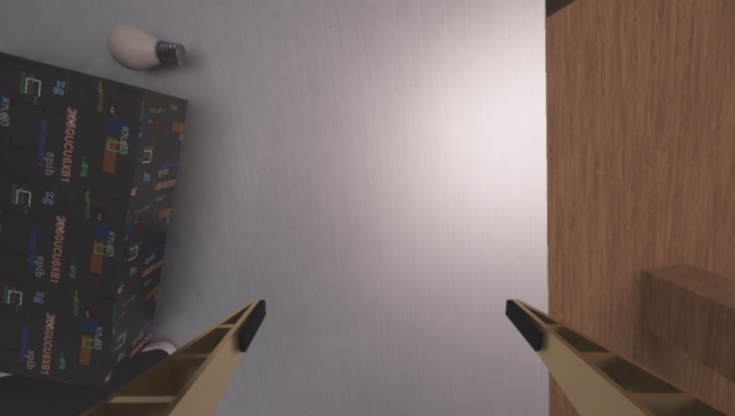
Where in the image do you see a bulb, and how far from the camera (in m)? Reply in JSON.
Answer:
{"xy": [142, 48], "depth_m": 0.218}

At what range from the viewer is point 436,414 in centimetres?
30.8

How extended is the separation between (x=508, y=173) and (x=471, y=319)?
0.12 m

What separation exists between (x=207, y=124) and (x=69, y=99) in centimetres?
7.7

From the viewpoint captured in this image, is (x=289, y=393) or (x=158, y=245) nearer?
(x=158, y=245)

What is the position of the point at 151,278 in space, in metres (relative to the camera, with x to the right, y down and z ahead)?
(-0.157, 0.051, 0.254)

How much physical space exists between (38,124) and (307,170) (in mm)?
154

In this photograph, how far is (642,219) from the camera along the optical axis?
1.20 m

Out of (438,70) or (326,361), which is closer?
(438,70)

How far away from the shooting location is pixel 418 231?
27.6 cm

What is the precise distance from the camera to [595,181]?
1.16 m

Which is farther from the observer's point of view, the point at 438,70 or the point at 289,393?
the point at 289,393

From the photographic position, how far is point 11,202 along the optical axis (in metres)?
0.20

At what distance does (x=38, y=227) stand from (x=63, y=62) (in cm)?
11.7

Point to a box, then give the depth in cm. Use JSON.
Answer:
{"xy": [81, 218], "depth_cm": 20.3}

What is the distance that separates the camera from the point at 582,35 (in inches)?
42.23

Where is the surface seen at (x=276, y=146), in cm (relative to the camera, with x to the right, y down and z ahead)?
(-6.7, -4.6, 25.7)

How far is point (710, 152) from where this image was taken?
117.1cm

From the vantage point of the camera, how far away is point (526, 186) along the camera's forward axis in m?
0.28
